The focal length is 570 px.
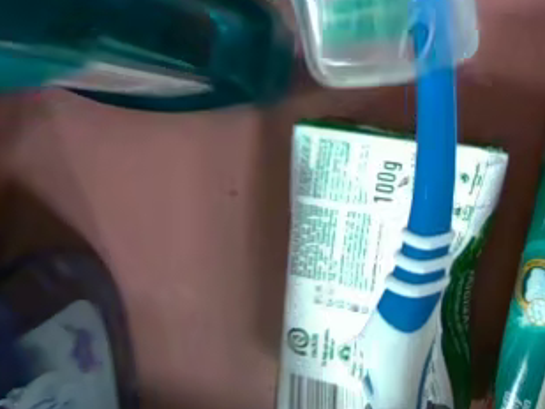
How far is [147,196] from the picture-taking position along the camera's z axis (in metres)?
0.202

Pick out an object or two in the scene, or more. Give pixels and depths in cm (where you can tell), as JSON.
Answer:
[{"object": "toothbrush", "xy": [418, 217]}, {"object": "green-and-white tube", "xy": [335, 270], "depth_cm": 15.5}, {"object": "teal bottle", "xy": [9, 23], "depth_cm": 7.8}]

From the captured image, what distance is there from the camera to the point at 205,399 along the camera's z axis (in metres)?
0.203

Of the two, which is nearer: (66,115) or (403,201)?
(403,201)

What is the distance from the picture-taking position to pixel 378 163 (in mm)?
147

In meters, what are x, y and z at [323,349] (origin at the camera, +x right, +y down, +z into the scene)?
(0.015, 0.041, 0.159)

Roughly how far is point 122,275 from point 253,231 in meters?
0.050

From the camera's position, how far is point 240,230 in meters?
0.194

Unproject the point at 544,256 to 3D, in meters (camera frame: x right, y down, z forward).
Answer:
(0.075, 0.014, 0.147)

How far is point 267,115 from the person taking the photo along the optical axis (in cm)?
18.8

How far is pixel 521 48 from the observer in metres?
0.161

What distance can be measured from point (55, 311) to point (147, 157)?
0.057 meters

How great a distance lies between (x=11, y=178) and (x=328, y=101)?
112mm

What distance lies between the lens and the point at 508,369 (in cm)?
15.3

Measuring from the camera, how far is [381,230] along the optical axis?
14.8 centimetres

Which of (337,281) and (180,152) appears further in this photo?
(180,152)

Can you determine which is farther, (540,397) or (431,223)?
(540,397)

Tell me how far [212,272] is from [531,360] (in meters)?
0.106
